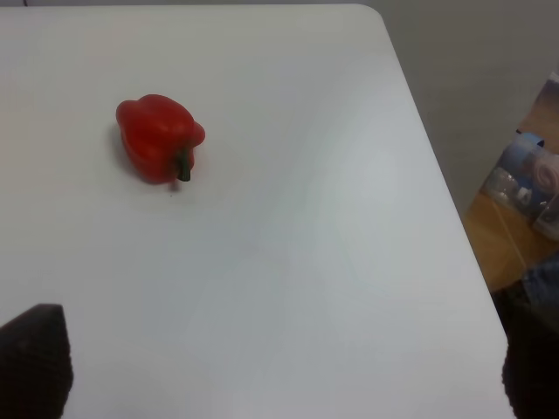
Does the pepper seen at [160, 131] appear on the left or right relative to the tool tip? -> Left
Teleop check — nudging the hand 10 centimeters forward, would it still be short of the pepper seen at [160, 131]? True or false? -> True
